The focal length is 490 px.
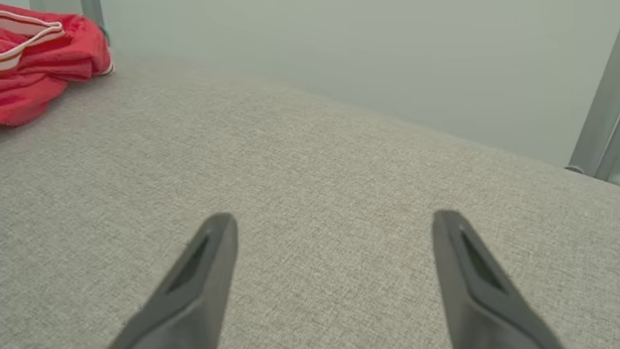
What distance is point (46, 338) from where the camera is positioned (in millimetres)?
219

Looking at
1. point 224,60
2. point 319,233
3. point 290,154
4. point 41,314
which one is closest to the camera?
point 41,314

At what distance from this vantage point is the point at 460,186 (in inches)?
13.08

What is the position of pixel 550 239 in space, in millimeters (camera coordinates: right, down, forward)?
(143, 39, 287)

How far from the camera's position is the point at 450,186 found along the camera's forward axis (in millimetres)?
331

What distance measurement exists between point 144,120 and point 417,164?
0.215 m

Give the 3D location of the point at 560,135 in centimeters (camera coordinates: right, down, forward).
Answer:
(32.9, -5.1, 63.6)

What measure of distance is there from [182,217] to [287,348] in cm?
11.1

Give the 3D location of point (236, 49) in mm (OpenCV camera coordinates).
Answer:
(-126, -216, 847)

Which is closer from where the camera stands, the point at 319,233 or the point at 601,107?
the point at 319,233

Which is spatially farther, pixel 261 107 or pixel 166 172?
pixel 261 107

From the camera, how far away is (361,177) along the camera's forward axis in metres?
0.333

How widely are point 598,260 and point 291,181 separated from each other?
7.46 inches

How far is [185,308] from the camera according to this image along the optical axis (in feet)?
0.269

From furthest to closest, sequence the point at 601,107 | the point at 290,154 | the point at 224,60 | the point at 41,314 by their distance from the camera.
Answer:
the point at 224,60 → the point at 601,107 → the point at 290,154 → the point at 41,314

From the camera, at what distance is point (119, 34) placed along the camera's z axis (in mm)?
980

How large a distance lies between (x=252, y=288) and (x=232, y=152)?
13.4cm

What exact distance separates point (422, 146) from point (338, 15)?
1.334ft

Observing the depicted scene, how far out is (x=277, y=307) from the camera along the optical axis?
235 millimetres

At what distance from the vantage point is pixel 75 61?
422 mm

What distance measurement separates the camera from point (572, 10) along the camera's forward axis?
1.869 feet

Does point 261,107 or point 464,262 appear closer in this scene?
point 464,262

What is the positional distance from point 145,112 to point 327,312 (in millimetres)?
249
